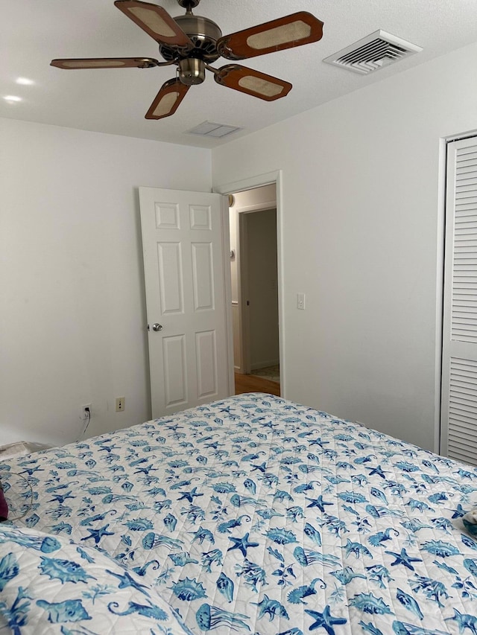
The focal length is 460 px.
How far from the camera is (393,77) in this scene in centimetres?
264

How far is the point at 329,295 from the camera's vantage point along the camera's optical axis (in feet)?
10.4

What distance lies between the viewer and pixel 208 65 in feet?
5.72

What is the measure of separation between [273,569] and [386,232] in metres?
2.13

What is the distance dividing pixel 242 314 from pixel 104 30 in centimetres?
402

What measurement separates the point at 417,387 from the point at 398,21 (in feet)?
6.16

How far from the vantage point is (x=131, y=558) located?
4.07 feet

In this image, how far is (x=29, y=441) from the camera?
3297 millimetres

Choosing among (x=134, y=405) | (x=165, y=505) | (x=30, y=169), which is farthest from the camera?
(x=134, y=405)

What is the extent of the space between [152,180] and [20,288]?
4.57 feet

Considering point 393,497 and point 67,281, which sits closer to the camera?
point 393,497

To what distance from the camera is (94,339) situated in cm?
358

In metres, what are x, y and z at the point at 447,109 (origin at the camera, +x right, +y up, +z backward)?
(1.10, 1.10, -2.41)

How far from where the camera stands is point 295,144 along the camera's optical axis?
332cm

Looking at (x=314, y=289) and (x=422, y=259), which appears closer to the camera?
(x=422, y=259)

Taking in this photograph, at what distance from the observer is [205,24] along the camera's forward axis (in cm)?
168

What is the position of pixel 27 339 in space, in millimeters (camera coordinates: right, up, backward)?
(-1502, -154, -3264)

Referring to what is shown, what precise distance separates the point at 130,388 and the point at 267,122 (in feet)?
7.74

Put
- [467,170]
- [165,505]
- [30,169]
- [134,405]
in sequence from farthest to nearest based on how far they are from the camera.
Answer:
[134,405]
[30,169]
[467,170]
[165,505]

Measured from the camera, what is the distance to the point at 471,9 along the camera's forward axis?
76.7 inches

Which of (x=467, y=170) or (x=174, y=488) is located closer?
(x=174, y=488)

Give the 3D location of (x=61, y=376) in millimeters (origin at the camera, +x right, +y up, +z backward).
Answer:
(-1325, -441, -3436)

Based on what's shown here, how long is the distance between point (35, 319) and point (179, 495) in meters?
2.23
